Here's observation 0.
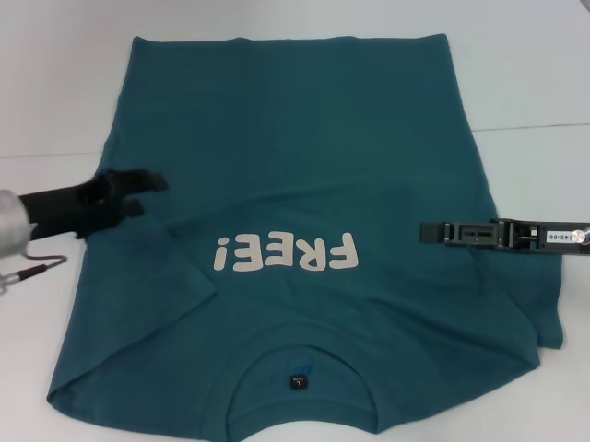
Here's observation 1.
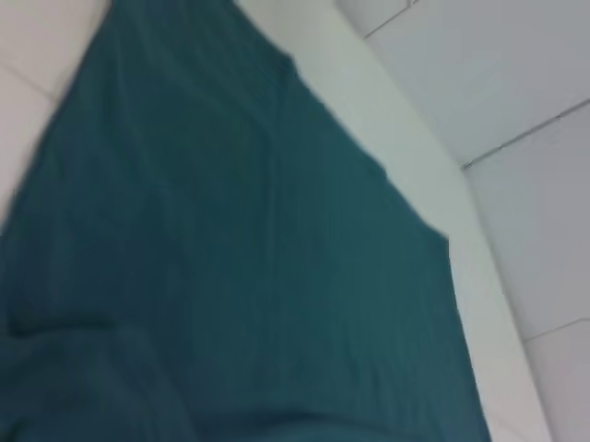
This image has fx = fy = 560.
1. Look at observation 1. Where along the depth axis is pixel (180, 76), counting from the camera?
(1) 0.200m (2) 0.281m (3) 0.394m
(3)
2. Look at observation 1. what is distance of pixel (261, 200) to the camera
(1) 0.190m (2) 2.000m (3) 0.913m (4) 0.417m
(4)
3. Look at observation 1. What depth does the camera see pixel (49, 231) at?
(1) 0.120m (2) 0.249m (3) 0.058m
(2)
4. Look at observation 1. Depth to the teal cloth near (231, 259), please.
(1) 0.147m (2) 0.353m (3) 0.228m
(2)
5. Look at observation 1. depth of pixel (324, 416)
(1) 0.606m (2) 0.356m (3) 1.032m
(2)
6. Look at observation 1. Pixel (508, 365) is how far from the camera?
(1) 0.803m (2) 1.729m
(1)
